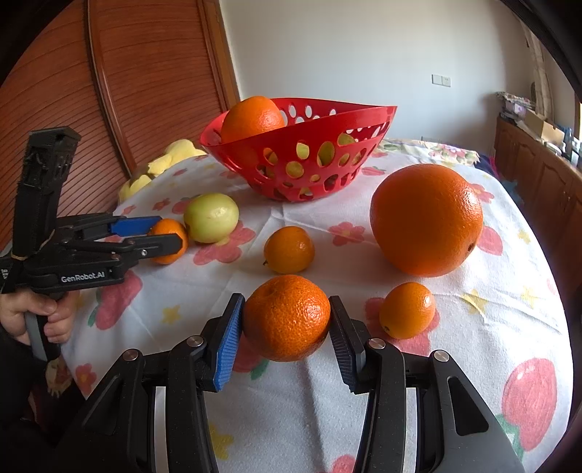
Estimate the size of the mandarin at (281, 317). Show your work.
Physical size ≈ 4.1 cm
Edge pixels: (242, 316), (329, 319)
Size in the image = √((329 - 242)² + (319 - 316)²) = 87 px
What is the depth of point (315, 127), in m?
0.15
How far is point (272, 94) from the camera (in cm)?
183.4
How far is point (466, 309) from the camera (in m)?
0.12
